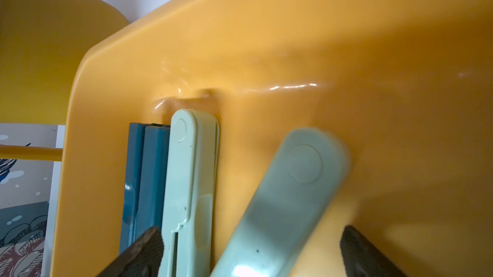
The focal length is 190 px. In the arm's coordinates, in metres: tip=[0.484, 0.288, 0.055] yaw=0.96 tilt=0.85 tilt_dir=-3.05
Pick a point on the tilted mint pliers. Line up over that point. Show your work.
Tilted mint pliers: pixel (287, 206)
Spot straight below the gripper: (260, 231)
Offset right in the picture ~ 0.015 m
Offset up in the picture ~ 0.015 m
Picture right, in the arm's axes = (cos(yaw), sin(yaw)) = (cos(0.96), sin(0.96)) = (0.574, 0.819)
Picture up, in the arm's axes = (-sin(yaw), cos(yaw)) = (-0.819, 0.574)
Move = offset right * picture right + offset up * picture up = 0.015 * (0.574, 0.819) + 0.015 * (-0.819, 0.574) = (-0.004, 0.021) m
Goal = tip + move = (0.484, 0.288) + (-0.004, 0.021) = (0.480, 0.309) m
Distance to move = sqrt((-0.004)**2 + 0.021**2) = 0.021 m
Lined up already (within 0.02 m)? 0.021 >= 0.02, so no
